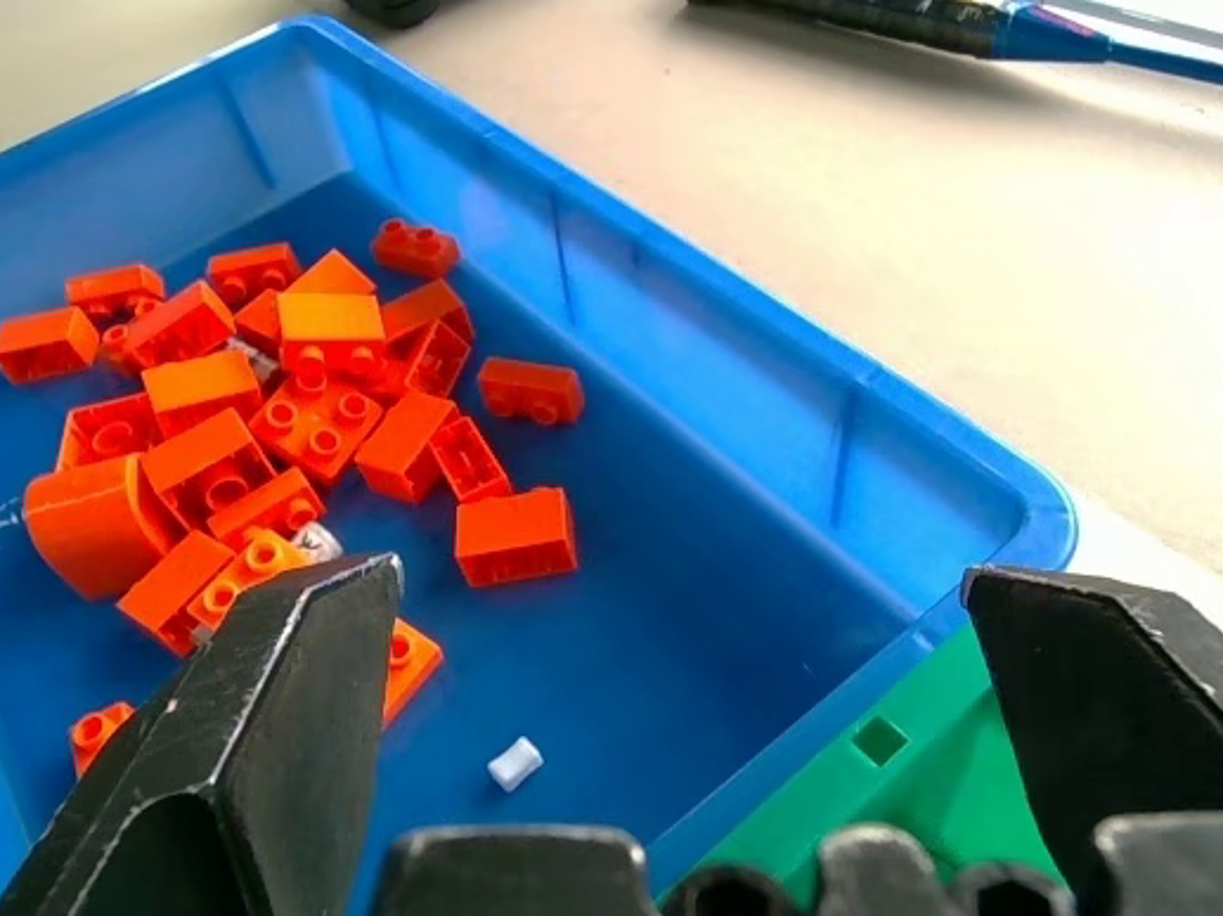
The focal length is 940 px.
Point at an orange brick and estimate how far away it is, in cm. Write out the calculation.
Pixel: (162, 597)
Endpoints: (150, 631), (218, 544)
Size in pixels = sqrt((218 - 150)^2 + (631 - 544)^2) = 110 px
Actual size ≈ 3.0 cm
Depth = focal length * actual size / size in pixels = 940 * 3.0 / 110 = 25.6 cm
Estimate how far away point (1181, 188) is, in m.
0.312
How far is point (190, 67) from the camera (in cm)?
33.7
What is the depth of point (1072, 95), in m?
0.351
